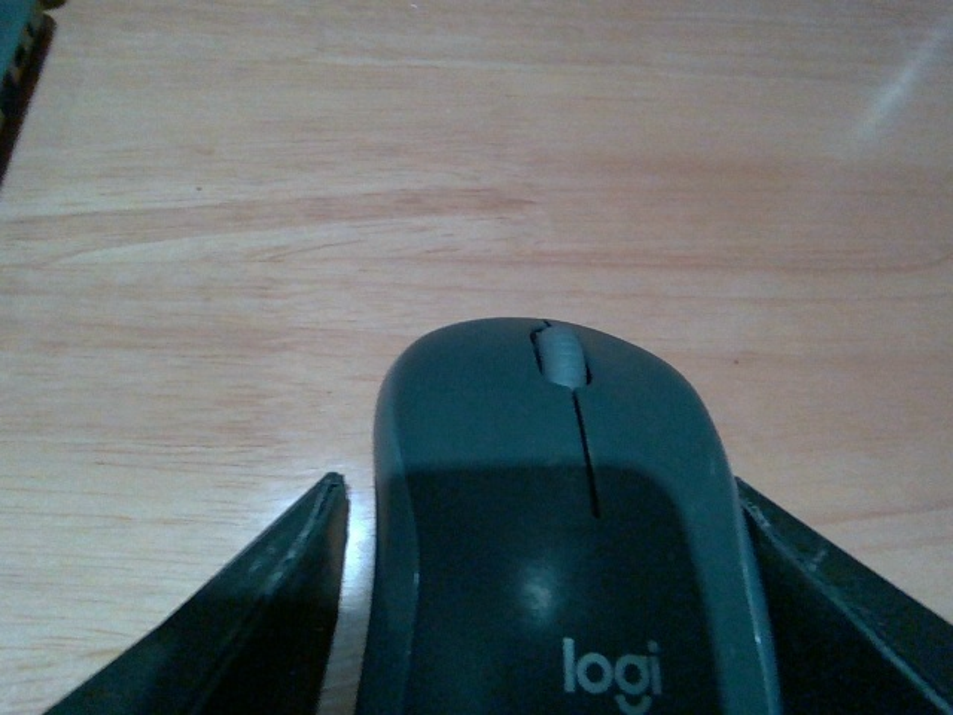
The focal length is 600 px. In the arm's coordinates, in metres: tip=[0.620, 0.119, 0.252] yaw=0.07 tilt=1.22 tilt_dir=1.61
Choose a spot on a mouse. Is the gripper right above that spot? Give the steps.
Mouse: pixel (559, 522)
Going straight down, the gripper lands at: (523, 497)
Error right in the picture ≈ 0.002 m
Error up in the picture ≈ -0.012 m
Picture right, in the arm's axes = (cos(yaw), sin(yaw)) = (cos(0.07), sin(0.07)) = (0.998, 0.070)
Picture up, in the arm's axes = (-sin(yaw), cos(yaw)) = (-0.070, 0.998)
Move = error right × picture right + error up × picture up = 0.002 × (0.998, 0.070) + (-0.012) × (-0.070, 0.998) = (0.003, -0.012) m
Goal = tip + move = (0.620, 0.119) + (0.003, -0.012) = (0.623, 0.107) m
Distance to move = √(0.003² + (-0.012)²) = 0.012 m
Lined up (within 0.02 m)? 0.012 < 0.02, so yes
